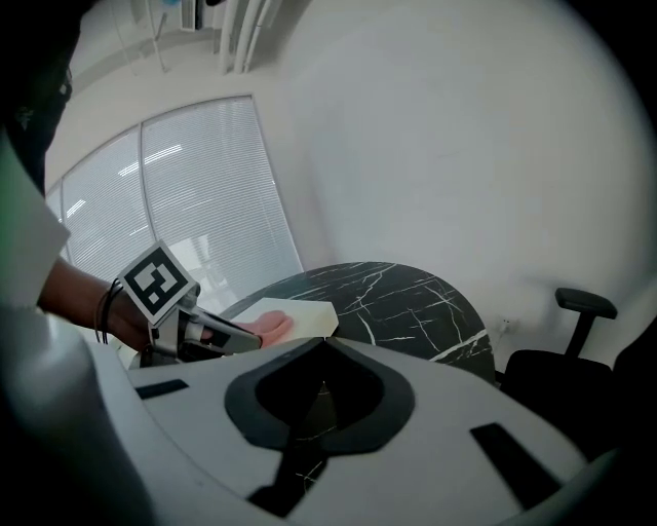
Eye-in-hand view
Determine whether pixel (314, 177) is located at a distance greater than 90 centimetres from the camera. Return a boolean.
true

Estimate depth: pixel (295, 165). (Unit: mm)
1266 millimetres

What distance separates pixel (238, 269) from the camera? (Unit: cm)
117.3 centimetres

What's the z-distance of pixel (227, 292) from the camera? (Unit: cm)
113.7 centimetres

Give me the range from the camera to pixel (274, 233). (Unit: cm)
129.3 centimetres

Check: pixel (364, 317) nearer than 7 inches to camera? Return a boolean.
false

